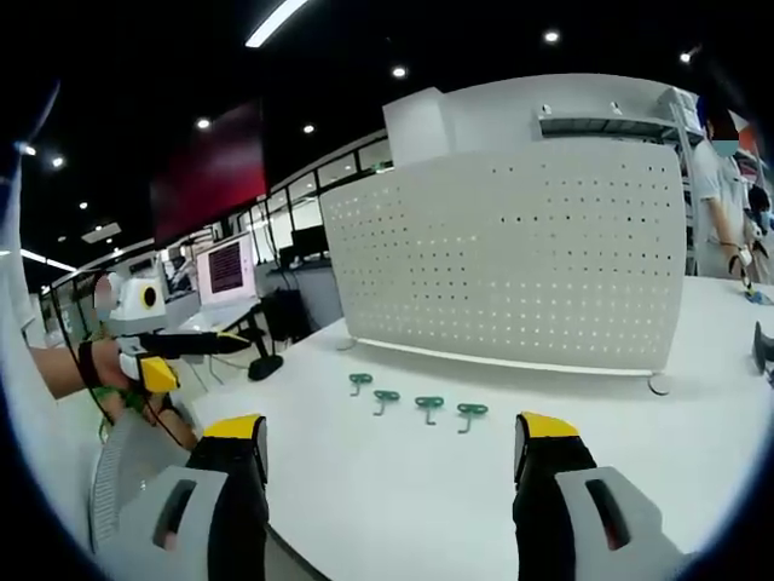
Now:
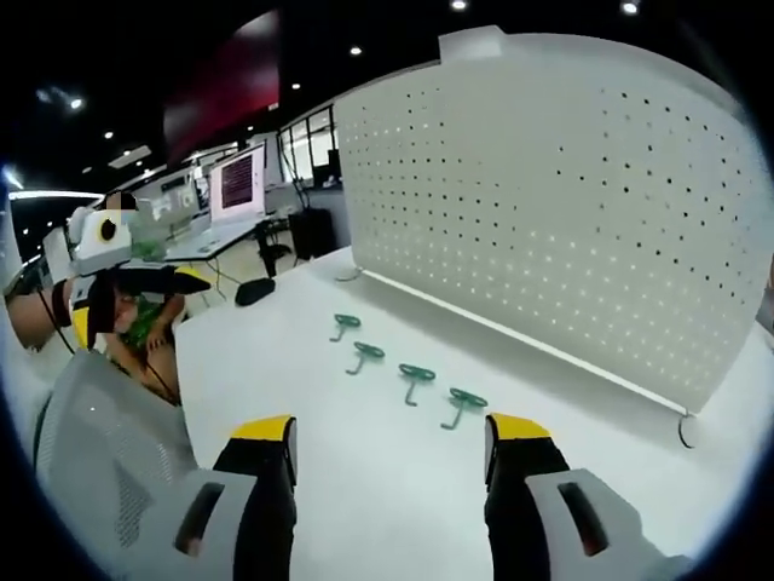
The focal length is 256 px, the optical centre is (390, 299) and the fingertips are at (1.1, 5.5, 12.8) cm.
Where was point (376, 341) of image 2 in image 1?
[391, 388]
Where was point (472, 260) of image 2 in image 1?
[451, 314]
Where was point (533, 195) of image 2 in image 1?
[489, 255]
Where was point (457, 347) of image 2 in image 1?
[454, 381]
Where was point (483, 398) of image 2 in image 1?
[483, 405]
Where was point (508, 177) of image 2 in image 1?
[471, 244]
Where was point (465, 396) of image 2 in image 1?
[470, 408]
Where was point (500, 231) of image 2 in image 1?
[468, 287]
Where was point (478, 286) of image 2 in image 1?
[459, 332]
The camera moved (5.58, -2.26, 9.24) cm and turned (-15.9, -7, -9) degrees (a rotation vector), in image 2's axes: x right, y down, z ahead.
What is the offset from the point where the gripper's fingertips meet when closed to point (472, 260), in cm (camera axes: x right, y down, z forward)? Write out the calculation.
In image 1: (451, 314)
Lens distortion: too large to triangulate
Estimated depth ~ 34.1 cm
Right of the camera ~ 11.3 cm
Down from the camera ~ -5.3 cm
From the fingertips = (right, down, depth) - fingertips = (11.3, -5.3, 34.1) - (1.1, 5.5, 12.8) = (10.2, -10.8, 21.3) cm
Between the fingers? no
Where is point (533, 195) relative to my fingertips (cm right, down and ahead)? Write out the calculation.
In image 1: (489, 255)
Lens distortion: too large to triangulate
Estimated depth ~ 23.6 cm
Right of the camera ~ 15.9 cm
Down from the camera ~ -11.6 cm
From the fingertips = (right, down, depth) - fingertips = (15.9, -11.6, 23.6) - (1.1, 5.5, 12.8) = (14.8, -17.1, 10.8) cm
Between the fingers? no
